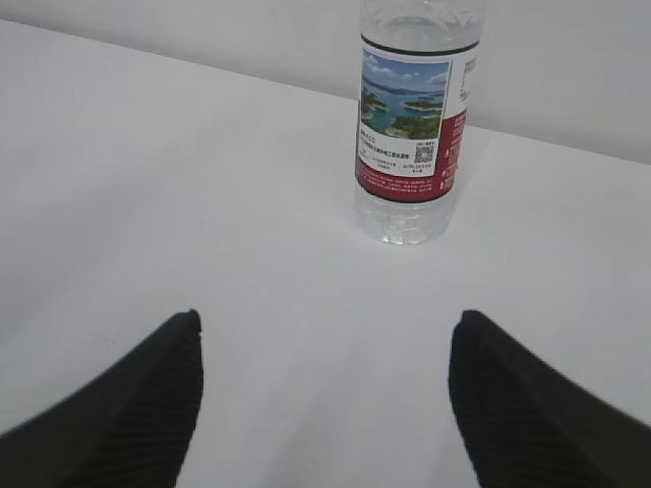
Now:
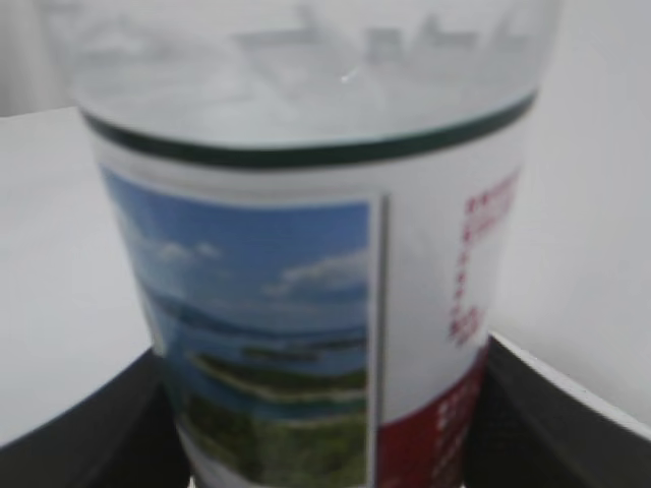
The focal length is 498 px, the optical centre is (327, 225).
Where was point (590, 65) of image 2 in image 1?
out of view
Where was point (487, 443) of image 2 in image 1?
on the gripper
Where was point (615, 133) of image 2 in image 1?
out of view
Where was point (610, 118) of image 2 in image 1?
out of view
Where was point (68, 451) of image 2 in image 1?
on the gripper
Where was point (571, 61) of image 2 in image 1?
out of view
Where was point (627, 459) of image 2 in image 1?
on the gripper
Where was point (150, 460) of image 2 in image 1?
on the gripper
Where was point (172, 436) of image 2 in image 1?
on the gripper
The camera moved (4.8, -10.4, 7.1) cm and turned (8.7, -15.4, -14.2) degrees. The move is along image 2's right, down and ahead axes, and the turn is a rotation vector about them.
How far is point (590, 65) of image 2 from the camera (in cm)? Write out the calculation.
In image 1: out of view, so can't triangulate
Depth ≈ 29.6 cm
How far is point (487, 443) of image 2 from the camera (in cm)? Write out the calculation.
In image 1: it moves with the camera, so can't triangulate
Depth ≈ 9.1 cm
